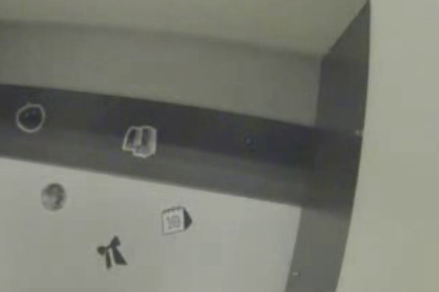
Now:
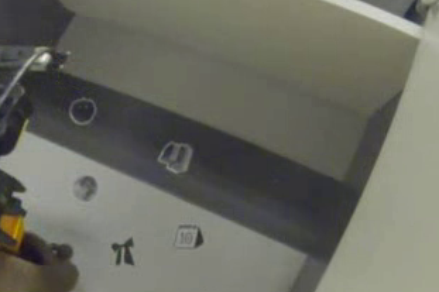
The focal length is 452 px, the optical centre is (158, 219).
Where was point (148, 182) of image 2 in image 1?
[119, 174]
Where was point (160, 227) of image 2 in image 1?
[142, 218]
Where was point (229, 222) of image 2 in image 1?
[214, 194]
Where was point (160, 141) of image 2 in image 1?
[120, 129]
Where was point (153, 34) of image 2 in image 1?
[83, 24]
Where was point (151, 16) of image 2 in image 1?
[80, 1]
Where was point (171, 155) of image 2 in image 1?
[135, 140]
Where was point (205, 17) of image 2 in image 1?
out of view
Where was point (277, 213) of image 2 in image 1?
[260, 174]
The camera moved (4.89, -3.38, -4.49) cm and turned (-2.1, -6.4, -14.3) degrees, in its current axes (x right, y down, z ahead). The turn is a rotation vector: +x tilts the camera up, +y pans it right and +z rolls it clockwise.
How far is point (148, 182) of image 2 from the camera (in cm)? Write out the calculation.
In image 1: (119, 174)
Lens distortion: too large to triangulate
Depth by eye ~ 64.9 cm
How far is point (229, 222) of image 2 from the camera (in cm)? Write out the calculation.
In image 1: (214, 194)
Lens distortion: small
Corrected for the turn = (214, 194) rotated by (2.1, 6.4, 14.3) degrees = (273, 198)
Shift in x = 273 - 229 = 44 px
Pixels from centre = 273 - 158 = 115 px
Depth = (focal length * move right - pixels from centre * move ahead) / shift = (452 * 4.89 - 115 * (-4.49)) / 44 = (2210.28 - (-516.35)) / 44 = 2726.63 / 44 = 62.0 cm
